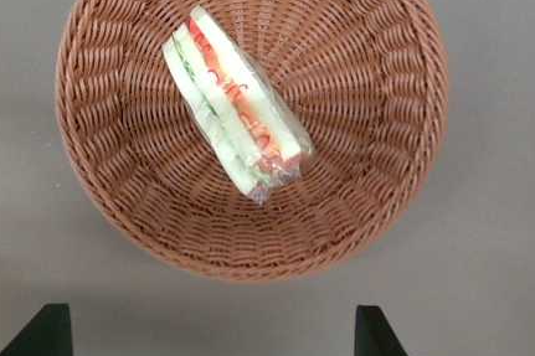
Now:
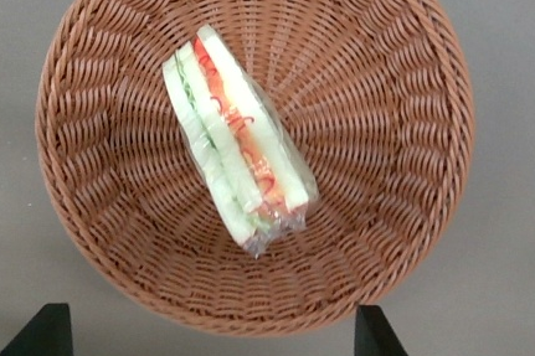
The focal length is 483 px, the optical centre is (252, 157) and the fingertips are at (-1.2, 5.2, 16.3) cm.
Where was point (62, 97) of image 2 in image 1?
[77, 85]
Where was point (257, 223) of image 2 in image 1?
[258, 175]
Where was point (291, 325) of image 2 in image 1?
[301, 267]
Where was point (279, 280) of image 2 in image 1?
[288, 230]
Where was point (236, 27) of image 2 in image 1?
[225, 5]
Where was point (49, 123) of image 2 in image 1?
[68, 109]
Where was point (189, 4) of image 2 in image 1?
out of view
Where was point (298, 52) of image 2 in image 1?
[283, 22]
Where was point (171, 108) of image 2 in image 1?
[174, 84]
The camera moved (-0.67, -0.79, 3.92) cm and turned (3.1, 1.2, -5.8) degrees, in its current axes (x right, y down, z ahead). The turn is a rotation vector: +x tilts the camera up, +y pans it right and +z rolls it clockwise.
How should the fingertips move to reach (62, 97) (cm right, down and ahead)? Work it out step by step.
Same point in image 1: (77, 85)
Lens distortion: small
With the camera's turn undone = (77, 85) rotated by (-3.1, -1.2, 5.8) degrees = (74, 93)
Disparity in x = 74 - 62 = 12 px
Pixels from centre = 74 - 252 = -178 px
Depth = (focal length * move right - pixels from centre * move ahead) / disparity = (483 * (-0.67) - (-178) * 3.92) / 12 = (-323.61 - (-697.76)) / 12 = 374.15 / 12 = 31.2 cm
Right of the camera = (x - centre x) * depth / focal length = (62 - 252) * 31.2 / 483 = -12.3 cm
Down from the camera = (y - centre y) * depth / focal length = (97 - 157) * 31.2 / 483 = -3.9 cm
Offset = (right, down, depth) - fingertips = (-12.3, -3.9, 31.2) - (-1.2, 5.2, 16.3) = (-11.1, -9.1, 14.9) cm
Is that point where the fingertips would close? no
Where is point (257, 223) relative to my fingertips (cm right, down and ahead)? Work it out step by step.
Same point in image 1: (258, 175)
Lens distortion: small
With the camera's turn undone = (258, 175) rotated by (-3.1, -1.2, 5.8) degrees = (245, 201)
Disparity in y = 201 - 223 = -22 px
Pixels from centre = 201 - 157 = 44 px
Depth = (focal length * move down - pixels from centre * move ahead) / disparity = (483 * (-0.79) - 44 * 3.92) / (-22) = (-381.57 - 172.48) / (-22) = -554.05 / (-22) = 25.2 cm
Right of the camera = (x - centre x) * depth / focal length = (257 - 252) * 25.2 / 483 = 0.3 cm
Down from the camera = (y - centre y) * depth / focal length = (223 - 157) * 25.2 / 483 = 3.4 cm
Offset = (right, down, depth) - fingertips = (0.3, 3.4, 25.2) - (-1.2, 5.2, 16.3) = (1.5, -1.8, 8.9) cm
Is that point where the fingertips would close? no
